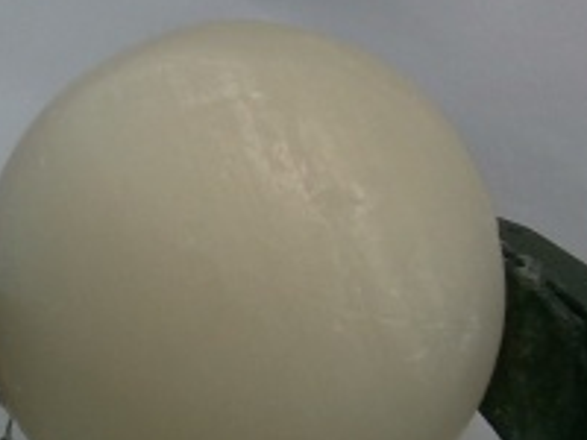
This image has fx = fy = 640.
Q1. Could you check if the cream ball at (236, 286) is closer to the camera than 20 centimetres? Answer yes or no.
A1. yes

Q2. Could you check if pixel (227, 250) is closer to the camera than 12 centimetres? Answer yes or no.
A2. yes

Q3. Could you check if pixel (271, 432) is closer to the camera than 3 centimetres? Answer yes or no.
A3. no

